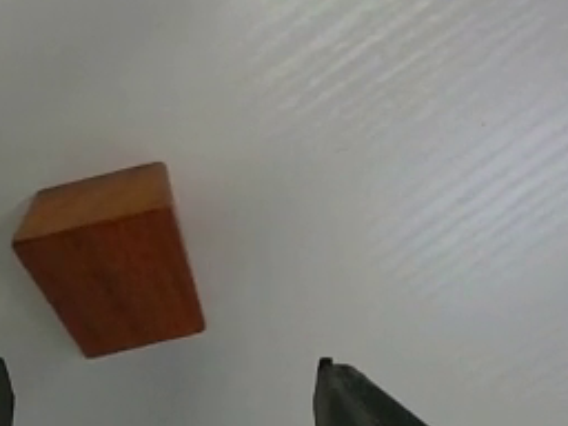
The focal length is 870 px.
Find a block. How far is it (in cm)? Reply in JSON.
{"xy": [96, 240], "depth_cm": 16.2}
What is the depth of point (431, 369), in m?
0.21
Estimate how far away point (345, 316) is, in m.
0.20
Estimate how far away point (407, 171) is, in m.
0.20
